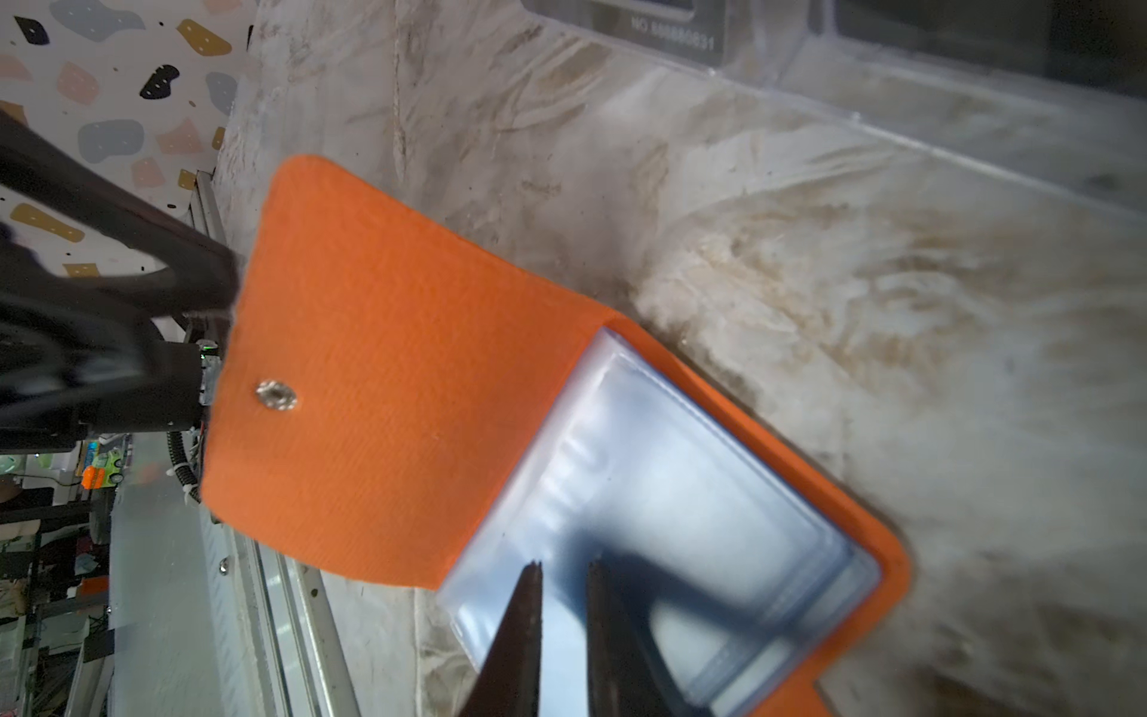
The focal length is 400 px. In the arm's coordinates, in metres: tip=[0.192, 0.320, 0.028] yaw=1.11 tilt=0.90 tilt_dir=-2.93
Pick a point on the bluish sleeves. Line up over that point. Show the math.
Bluish sleeves: pixel (683, 496)
Going straight down, the gripper lands at: (573, 579)
Error right in the picture ≈ 0.029 m
Error up in the picture ≈ 0.020 m
Picture right, in the arm's axes = (cos(yaw), sin(yaw)) = (cos(1.11), sin(1.11)) = (0.445, 0.896)
Picture up, in the arm's axes = (-sin(yaw), cos(yaw)) = (-0.896, 0.445)
Move = error right * picture right + error up * picture up = 0.029 * (0.445, 0.896) + 0.020 * (-0.896, 0.445) = (-0.005, 0.035) m
Goal = tip + move = (0.192, 0.320) + (-0.005, 0.035) = (0.187, 0.355) m
Distance to move = sqrt((-0.005)^2 + 0.035^2) = 0.035 m
Lined up already (within 0.02 m)? 0.035 >= 0.02, so no
